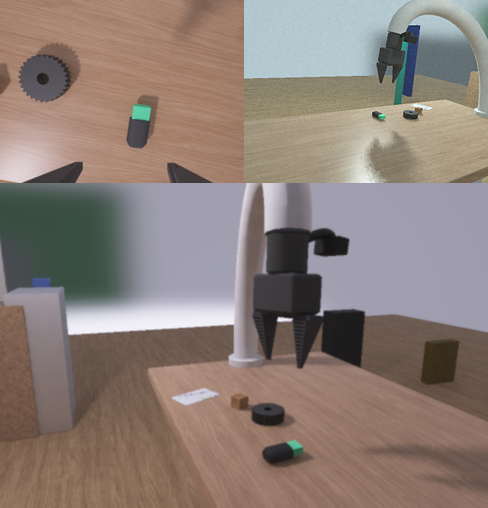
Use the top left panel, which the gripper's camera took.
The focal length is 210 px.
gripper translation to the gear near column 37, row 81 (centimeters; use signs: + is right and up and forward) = [-11.3, +5.7, +10.6]
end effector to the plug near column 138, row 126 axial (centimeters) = 11.7
